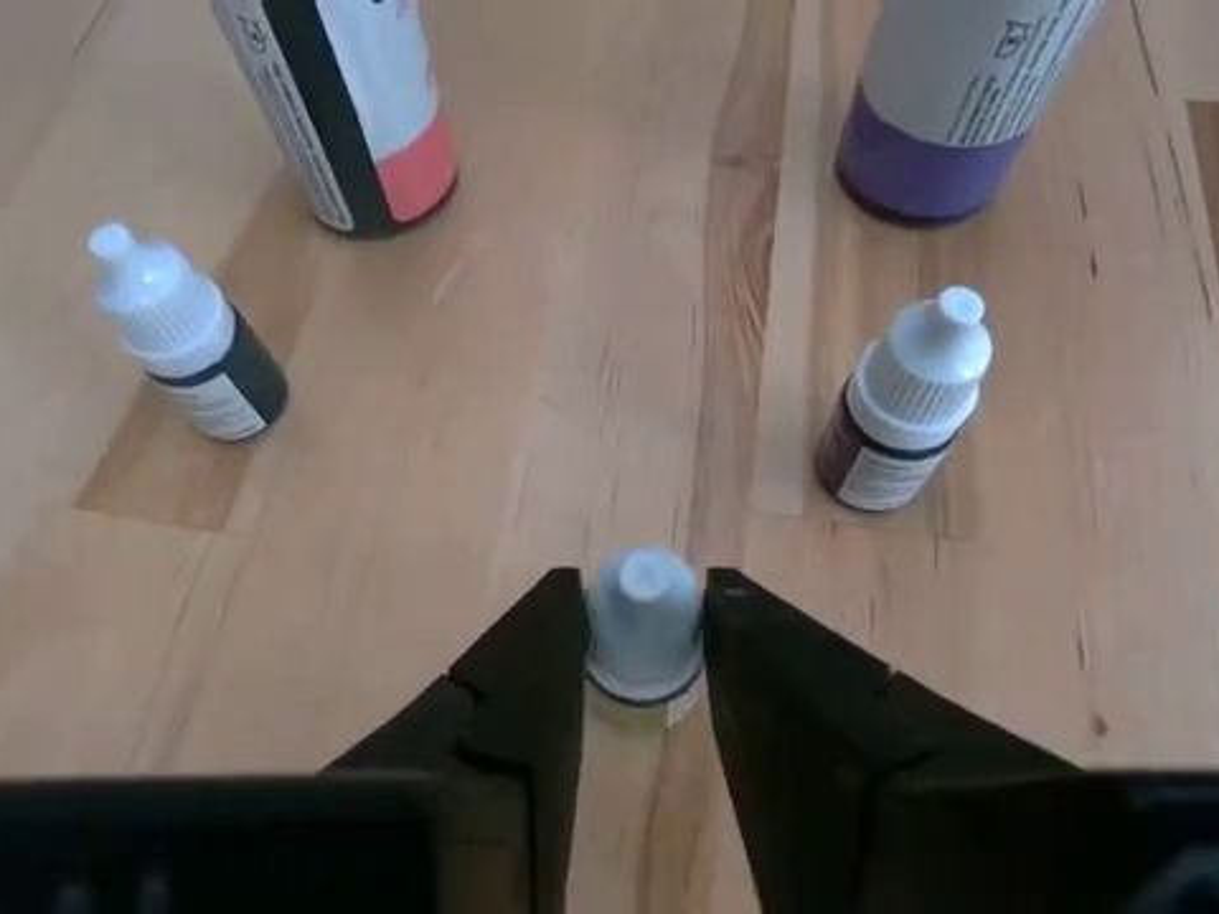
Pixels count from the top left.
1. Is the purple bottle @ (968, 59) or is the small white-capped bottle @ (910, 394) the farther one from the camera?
The purple bottle.
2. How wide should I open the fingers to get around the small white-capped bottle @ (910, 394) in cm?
Approximately 1.7 cm.
